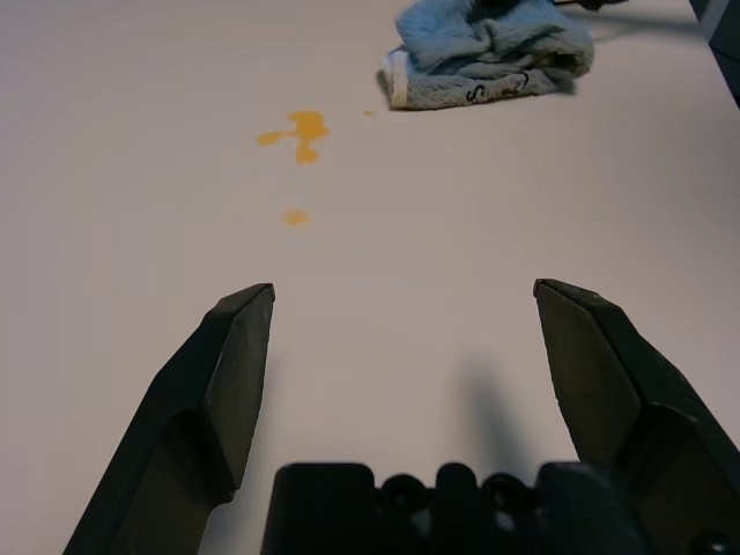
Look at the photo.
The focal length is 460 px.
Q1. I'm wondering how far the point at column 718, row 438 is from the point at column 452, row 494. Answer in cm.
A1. About 4.6 centimetres.

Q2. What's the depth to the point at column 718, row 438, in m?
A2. The camera is 0.072 metres from the point at column 718, row 438.

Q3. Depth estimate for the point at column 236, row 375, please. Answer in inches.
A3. The point at column 236, row 375 sits about 3.5 inches away.

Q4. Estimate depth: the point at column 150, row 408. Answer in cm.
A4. Looks like 7.1 centimetres.

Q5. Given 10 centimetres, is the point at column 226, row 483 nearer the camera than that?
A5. Yes

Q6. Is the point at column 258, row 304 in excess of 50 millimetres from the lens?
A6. Yes

